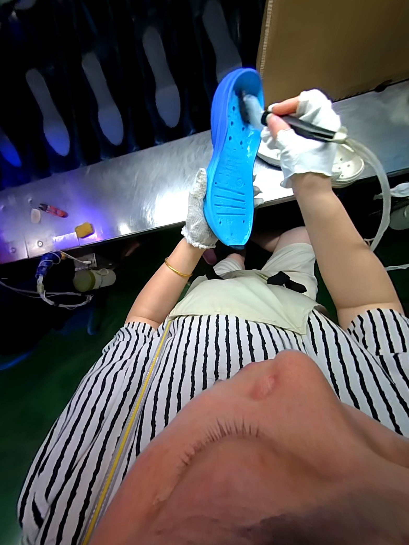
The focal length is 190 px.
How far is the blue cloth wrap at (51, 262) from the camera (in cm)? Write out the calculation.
Edge pixels: (35, 277), (63, 252)
Real size ~ 10.9 cm
Size in the image = sqrt((63 - 35)**2 + (277 - 252)**2) = 38 px
Depth = focal length * real size / size in the image = 190 * 10.9 / 38 = 54.5 cm
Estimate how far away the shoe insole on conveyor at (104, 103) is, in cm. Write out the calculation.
Edge pixels: (87, 53), (118, 145)
Real size ~ 29.5 cm
Size in the image = sqrt((118 - 87)**2 + (145 - 53)**2) = 97 px
Depth = focal length * real size / size in the image = 190 * 29.5 / 97 = 57.8 cm
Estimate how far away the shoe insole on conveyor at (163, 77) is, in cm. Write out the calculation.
Edge pixels: (151, 26), (173, 127)
Real size ~ 29.9 cm
Size in the image = sqrt((173 - 151)**2 + (127 - 26)**2) = 103 px
Depth = focal length * real size / size in the image = 190 * 29.9 / 103 = 55.2 cm
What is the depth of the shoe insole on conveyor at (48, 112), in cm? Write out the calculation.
Edge pixels: (28, 71), (66, 155)
Real size ~ 29.4 cm
Size in the image = sqrt((66 - 28)**2 + (155 - 71)**2) = 92 px
Depth = focal length * real size / size in the image = 190 * 29.4 / 92 = 60.7 cm
